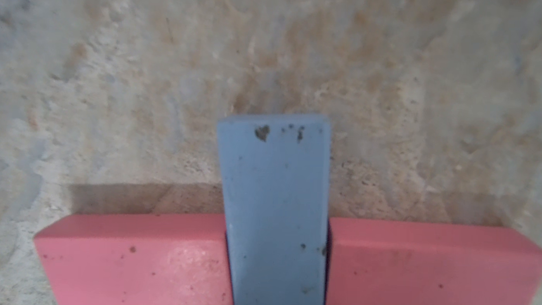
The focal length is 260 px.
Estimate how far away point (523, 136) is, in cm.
7.6
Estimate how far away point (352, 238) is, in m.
0.08
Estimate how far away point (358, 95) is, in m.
0.07
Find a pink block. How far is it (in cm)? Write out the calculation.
Position in the image: (443, 276)
Edge pixels: (329, 269), (539, 282)
Span in pixels = sqrt((539 - 329)^2 + (282 - 269)^2) = 210 px
True span ≈ 6.1 cm
Distance = focal length * true span / span in pixels = 260 * 6.1 / 210 = 7.6 cm
